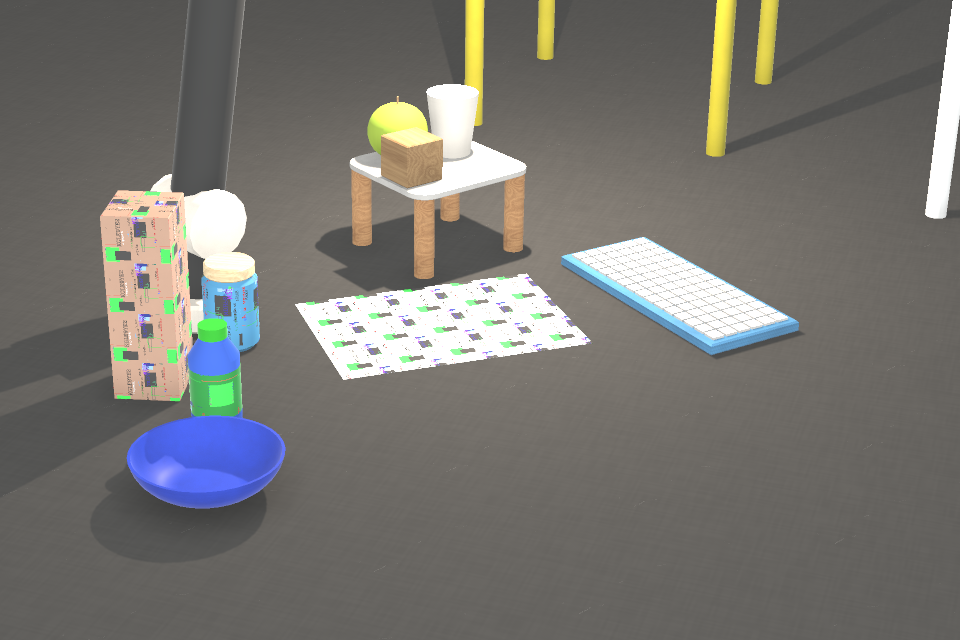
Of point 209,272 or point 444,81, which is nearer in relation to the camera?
point 209,272

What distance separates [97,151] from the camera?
2602mm

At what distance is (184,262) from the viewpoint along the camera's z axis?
1889 mm

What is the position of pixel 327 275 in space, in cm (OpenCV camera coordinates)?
(-18.9, -5.5, 220.4)

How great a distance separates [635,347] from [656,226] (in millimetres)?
376

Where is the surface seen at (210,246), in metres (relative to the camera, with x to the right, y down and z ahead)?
(-0.305, -0.083, 2.011)

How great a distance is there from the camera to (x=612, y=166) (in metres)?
2.578

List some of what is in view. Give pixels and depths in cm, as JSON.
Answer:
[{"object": "box", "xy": [147, 294], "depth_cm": 184.2}, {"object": "keyboard", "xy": [680, 295], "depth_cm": 212.5}]

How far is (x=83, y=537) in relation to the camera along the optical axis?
164.6 centimetres

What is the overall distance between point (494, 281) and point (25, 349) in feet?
1.869

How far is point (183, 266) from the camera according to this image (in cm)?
188.5

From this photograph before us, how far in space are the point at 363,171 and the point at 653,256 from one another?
1.243 ft

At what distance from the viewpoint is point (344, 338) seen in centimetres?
204.0

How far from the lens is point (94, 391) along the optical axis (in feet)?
6.272

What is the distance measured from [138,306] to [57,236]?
0.505 metres

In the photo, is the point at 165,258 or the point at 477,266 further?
the point at 477,266

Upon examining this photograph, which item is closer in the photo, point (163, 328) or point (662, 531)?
point (662, 531)

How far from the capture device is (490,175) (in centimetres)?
221.3
